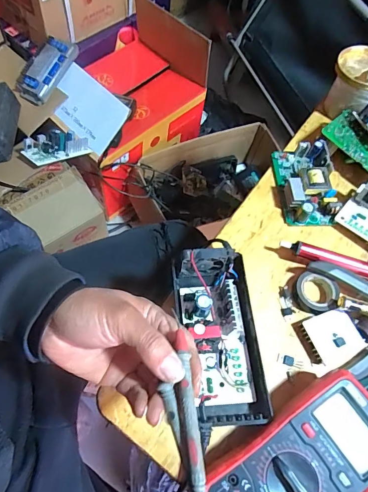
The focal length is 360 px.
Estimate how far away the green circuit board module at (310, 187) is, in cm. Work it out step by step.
Endpoints: (301, 141), (321, 226)
Actual span ≈ 11.8 cm
Apparent span = √((321 − 301)² + (226 − 141)²) = 87 px
Depth = focal length × actual span / apparent span = 360 × 11.8 / 87 = 48.8 cm
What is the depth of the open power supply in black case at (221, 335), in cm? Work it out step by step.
Endpoints: (210, 240), (245, 425)
Actual span ≈ 20.0 cm
Apparent span = √((245 − 210)² + (425 − 240)²) = 188 px
Depth = focal length × actual span / apparent span = 360 × 20.0 / 188 = 38.3 cm
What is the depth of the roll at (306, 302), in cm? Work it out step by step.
Endpoints: (293, 292), (340, 292)
Actual span ≈ 5.5 cm
Apparent span = 340 − 293 = 47 px
Depth = focal length × actual span / apparent span = 360 × 5.5 / 47 = 42.1 cm
